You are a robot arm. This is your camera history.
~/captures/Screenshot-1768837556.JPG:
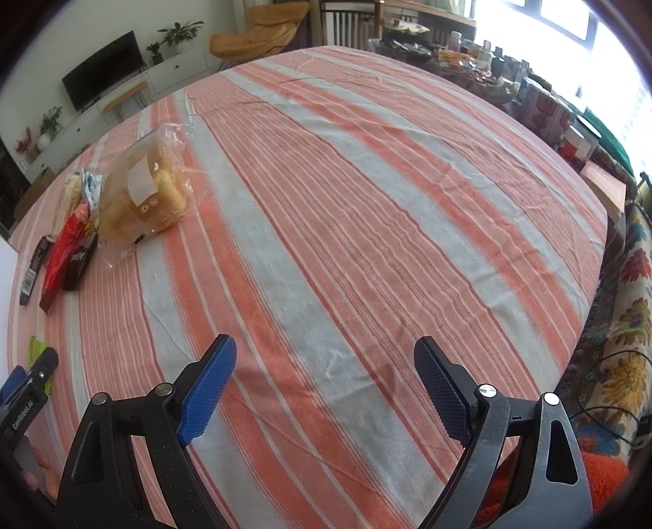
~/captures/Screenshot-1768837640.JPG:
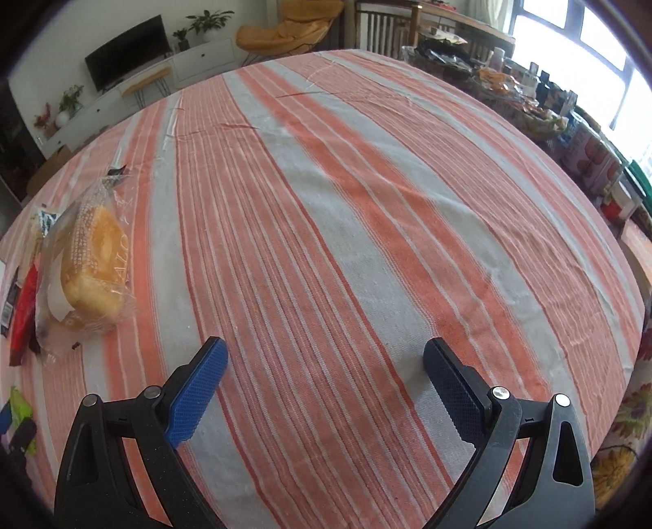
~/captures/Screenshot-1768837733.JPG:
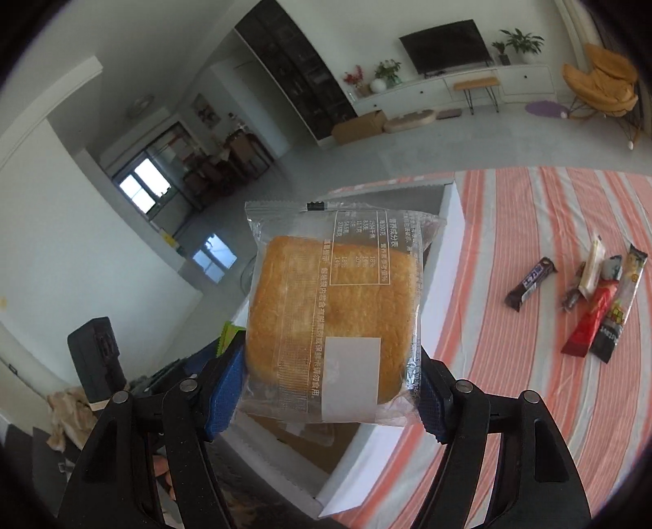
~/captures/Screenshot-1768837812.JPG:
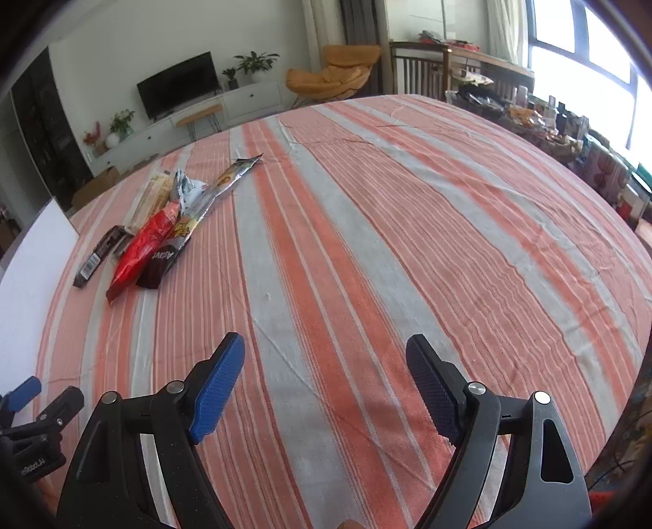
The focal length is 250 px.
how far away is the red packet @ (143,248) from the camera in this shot 19.6 cm
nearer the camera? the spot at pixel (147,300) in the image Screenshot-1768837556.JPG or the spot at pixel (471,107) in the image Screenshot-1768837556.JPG the spot at pixel (147,300) in the image Screenshot-1768837556.JPG
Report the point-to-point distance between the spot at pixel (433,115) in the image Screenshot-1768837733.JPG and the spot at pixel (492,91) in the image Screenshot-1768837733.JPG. 70.4 cm
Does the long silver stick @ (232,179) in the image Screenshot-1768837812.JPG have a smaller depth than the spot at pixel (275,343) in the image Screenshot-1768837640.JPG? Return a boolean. false
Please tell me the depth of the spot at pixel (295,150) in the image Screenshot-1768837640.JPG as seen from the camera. 18.8 cm
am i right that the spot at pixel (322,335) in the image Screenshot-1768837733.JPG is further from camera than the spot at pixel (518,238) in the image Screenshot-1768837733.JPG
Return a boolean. false
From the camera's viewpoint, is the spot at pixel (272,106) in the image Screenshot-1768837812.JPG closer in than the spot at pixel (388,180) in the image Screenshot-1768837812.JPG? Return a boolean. false
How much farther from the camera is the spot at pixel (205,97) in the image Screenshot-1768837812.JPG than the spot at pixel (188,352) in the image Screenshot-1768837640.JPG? 187.0 cm
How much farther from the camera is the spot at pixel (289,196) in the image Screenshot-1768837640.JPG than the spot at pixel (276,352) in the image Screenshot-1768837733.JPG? 6.6 cm
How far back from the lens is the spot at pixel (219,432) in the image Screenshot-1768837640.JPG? 9.4 cm
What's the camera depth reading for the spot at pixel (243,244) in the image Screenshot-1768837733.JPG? 243.3 cm
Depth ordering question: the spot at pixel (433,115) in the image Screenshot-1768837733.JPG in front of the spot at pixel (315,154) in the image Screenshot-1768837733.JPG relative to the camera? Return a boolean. true
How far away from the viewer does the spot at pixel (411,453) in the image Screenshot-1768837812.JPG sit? 9.3 cm
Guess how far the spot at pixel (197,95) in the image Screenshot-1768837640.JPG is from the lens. 29.3 cm
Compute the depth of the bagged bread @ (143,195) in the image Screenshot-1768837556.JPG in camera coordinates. 13.2 cm
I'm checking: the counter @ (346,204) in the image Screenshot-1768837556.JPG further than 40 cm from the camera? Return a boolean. false
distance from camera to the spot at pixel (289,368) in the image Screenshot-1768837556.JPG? 12.2 cm
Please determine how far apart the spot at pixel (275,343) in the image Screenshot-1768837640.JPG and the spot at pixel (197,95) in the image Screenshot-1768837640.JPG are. 40.1 cm
